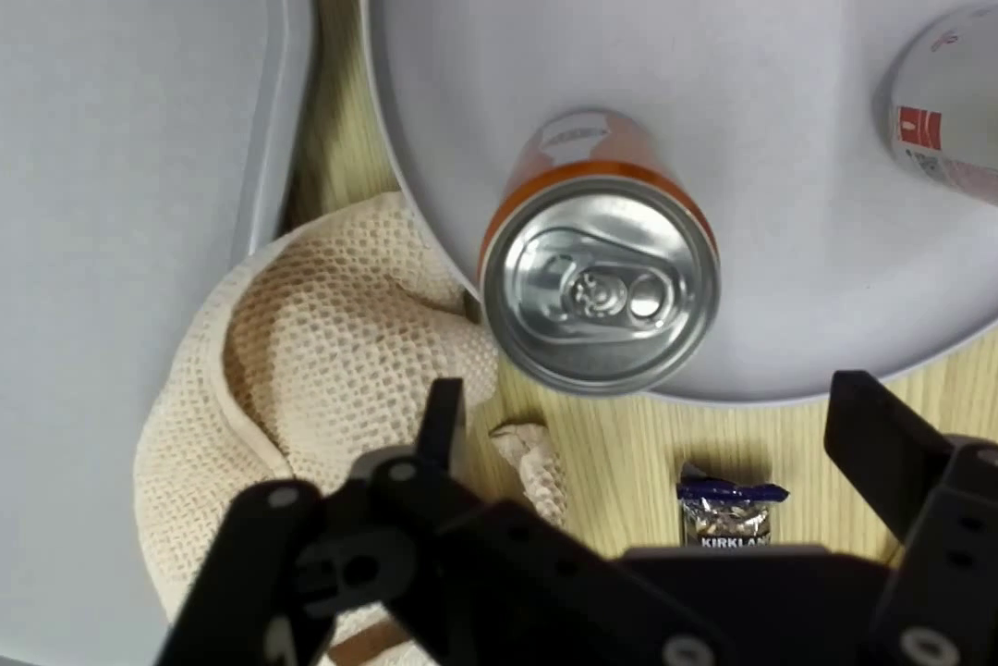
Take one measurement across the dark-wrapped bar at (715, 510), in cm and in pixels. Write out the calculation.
True size ≈ 4.0 cm
Edge pixels: (677, 500), (770, 525)
Size in pixels = √((770 - 677)² + (525 - 500)²) = 96 px
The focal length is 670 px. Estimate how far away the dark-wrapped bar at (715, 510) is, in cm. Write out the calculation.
Depth = focal length × true size / size in pixels = 670 × 4.0 / 96 = 27.9 cm
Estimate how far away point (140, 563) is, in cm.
32.6
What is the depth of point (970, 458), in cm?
11.0
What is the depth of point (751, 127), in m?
0.236
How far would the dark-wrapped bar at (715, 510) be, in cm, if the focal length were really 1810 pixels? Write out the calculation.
Depth = focal length × true size / size in pixels = 1810 × 4.0 / 96 = 75.4 cm
